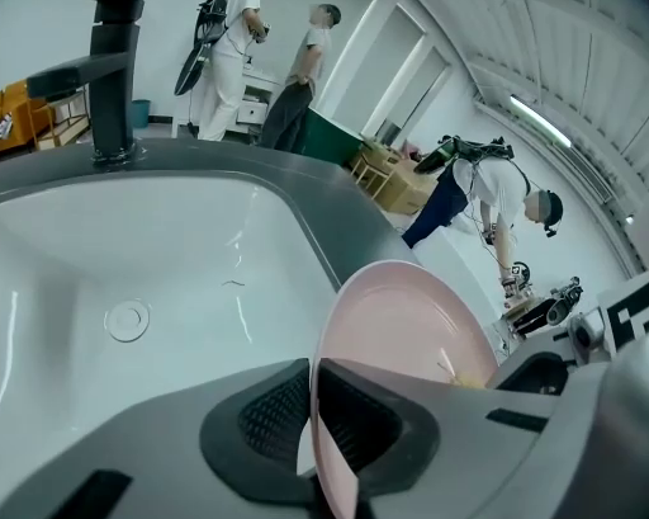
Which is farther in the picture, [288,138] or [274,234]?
[288,138]

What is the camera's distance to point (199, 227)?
17.0 cm

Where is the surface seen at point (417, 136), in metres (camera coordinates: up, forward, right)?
(2.435, 3.255, 1.875)

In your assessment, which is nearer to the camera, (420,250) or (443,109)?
(420,250)

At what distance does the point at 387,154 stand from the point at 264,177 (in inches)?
109.33

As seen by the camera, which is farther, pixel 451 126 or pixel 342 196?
pixel 451 126

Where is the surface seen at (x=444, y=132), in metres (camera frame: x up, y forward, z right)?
(2.697, 3.320, 2.585)

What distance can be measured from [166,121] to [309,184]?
2505 millimetres

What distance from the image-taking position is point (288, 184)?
252 mm

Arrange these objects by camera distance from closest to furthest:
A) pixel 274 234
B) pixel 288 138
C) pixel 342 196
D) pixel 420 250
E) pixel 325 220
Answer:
pixel 274 234 → pixel 325 220 → pixel 342 196 → pixel 420 250 → pixel 288 138

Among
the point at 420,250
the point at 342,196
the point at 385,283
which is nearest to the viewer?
the point at 385,283

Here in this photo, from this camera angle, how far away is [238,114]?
1.530 meters

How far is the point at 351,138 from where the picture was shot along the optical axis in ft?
7.513

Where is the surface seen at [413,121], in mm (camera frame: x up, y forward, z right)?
(2605, 3016, 1721)

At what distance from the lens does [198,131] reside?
1.415 m

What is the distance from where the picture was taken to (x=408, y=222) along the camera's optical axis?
2.614 meters

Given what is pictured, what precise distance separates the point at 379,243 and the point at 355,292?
0.139 metres

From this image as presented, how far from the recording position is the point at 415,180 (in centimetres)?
237.3

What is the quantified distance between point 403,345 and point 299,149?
94.68 inches

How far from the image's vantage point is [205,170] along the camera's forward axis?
0.195m

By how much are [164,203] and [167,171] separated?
0.147ft

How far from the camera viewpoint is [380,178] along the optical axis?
244.1 centimetres

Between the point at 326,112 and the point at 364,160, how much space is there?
0.953 metres
